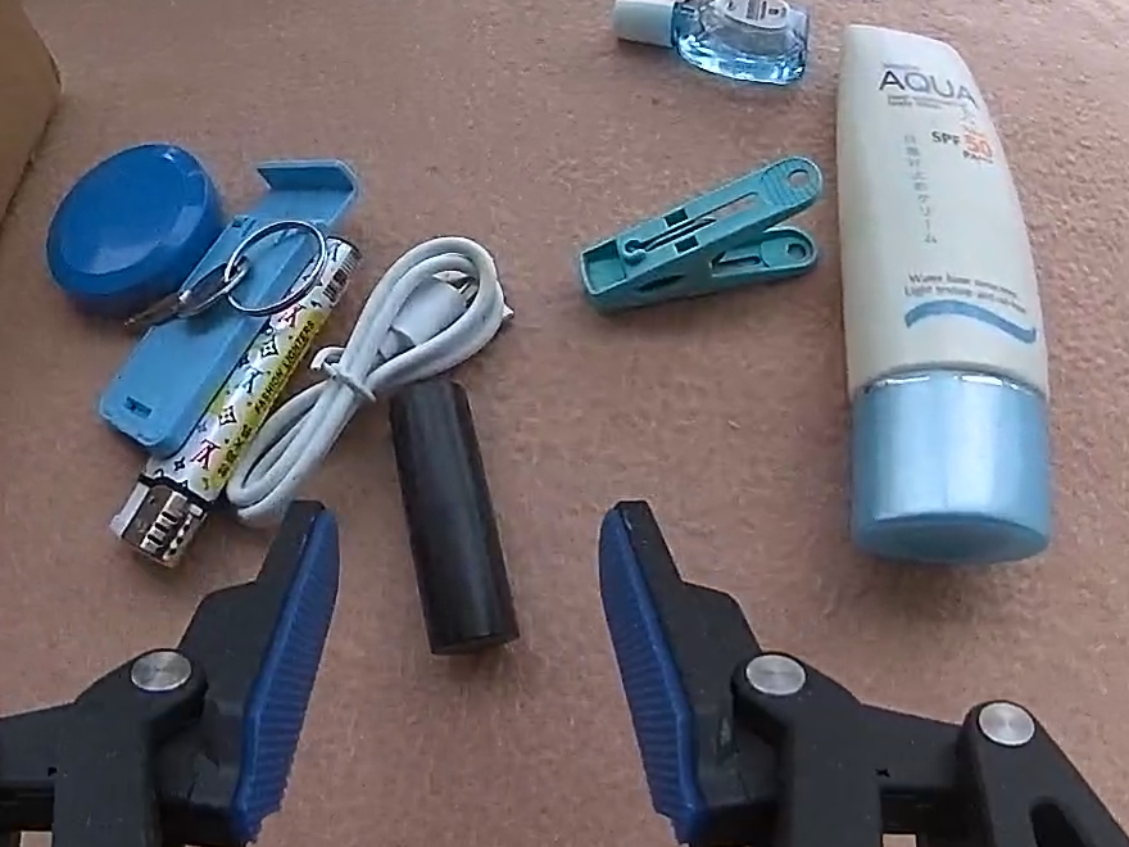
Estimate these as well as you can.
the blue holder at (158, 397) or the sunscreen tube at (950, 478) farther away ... the blue holder
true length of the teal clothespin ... 0.05 metres
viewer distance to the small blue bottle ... 0.20 metres
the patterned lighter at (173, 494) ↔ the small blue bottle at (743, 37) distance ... 0.18 metres
